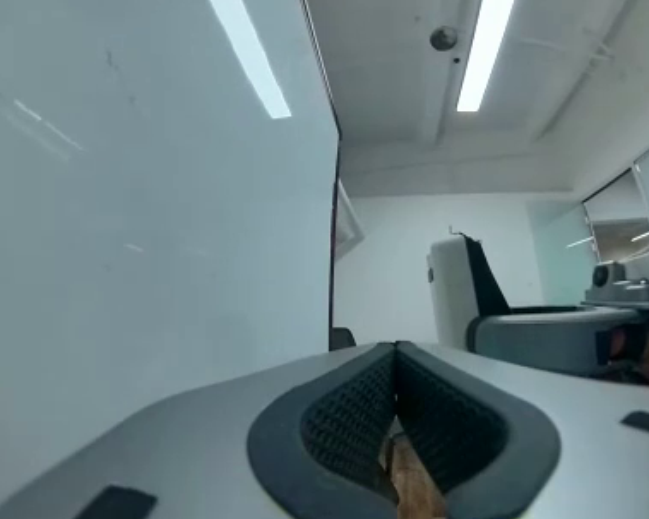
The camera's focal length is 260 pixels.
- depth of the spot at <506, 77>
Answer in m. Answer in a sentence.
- Relative to the camera, the spot at <506, 77> sits at a depth of 1.730 m.
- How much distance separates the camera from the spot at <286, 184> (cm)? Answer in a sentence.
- From where the picture was taken, the spot at <286, 184> is about 33.1 cm away.
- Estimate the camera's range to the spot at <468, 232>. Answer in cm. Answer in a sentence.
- The spot at <468, 232> sits 239.8 cm from the camera.
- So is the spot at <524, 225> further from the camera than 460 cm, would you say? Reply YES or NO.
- NO
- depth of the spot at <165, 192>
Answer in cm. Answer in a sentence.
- The z-distance from the camera to the spot at <165, 192> is 14.9 cm.
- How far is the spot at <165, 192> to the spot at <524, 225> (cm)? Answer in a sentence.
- The distance from the spot at <165, 192> to the spot at <524, 225> is 305.1 cm.
